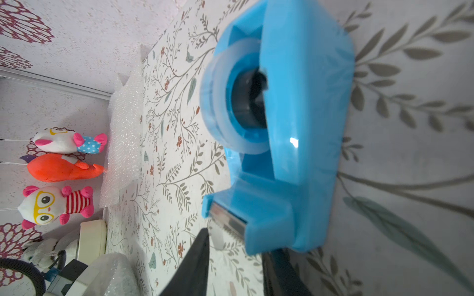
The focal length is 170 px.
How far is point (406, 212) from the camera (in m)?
0.060
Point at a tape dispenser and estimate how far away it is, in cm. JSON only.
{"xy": [303, 115], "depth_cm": 5.5}
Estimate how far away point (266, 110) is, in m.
0.064
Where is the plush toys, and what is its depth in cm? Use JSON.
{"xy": [59, 166], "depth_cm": 60.5}
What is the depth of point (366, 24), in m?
0.074
